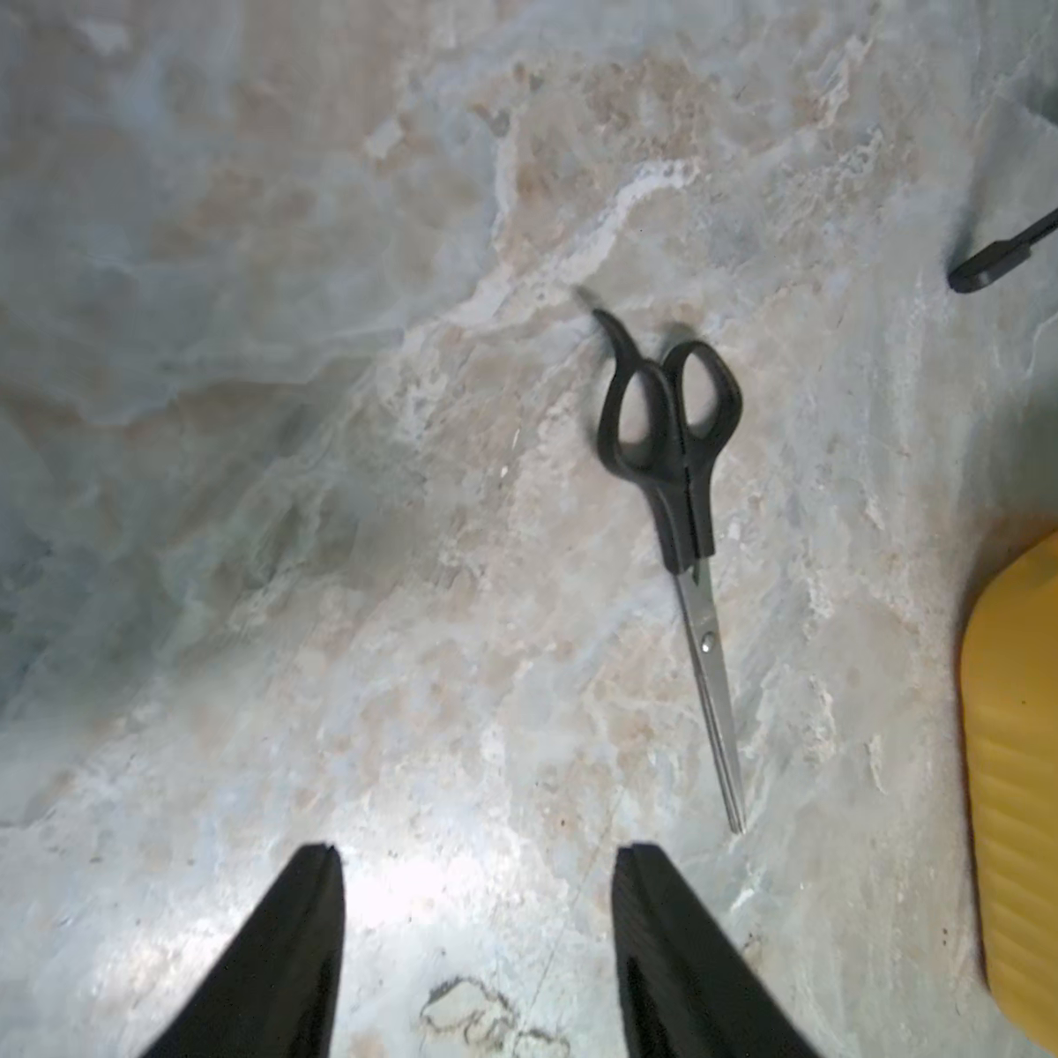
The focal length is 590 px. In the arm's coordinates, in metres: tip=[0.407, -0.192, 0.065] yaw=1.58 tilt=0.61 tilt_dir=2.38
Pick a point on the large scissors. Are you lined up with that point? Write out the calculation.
Large scissors: pixel (668, 465)
Where the gripper would land if it went straight down: (378, 750)
Gap right in the image: about 0.083 m
Gap up in the image: about 0.066 m
Image right, in the arm's axes = (cos(yaw), sin(yaw)) = (cos(1.58), sin(1.58)) = (-0.009, 1.000)
Image up, in the arm's axes = (-sin(yaw), cos(yaw)) = (-1.000, -0.009)
Move = gap right * image right + gap up * image up = 0.083 * (-0.009, 1.000) + 0.066 * (-1.000, -0.009) = (-0.067, 0.082) m
New position = tip + move = (0.407, -0.192) + (-0.067, 0.082) = (0.340, -0.110) m
Length of the move = sqrt((-0.067)^2 + 0.082^2) = 0.106 m
Lined up (within 0.02 m)? 0.106 >= 0.02, so no
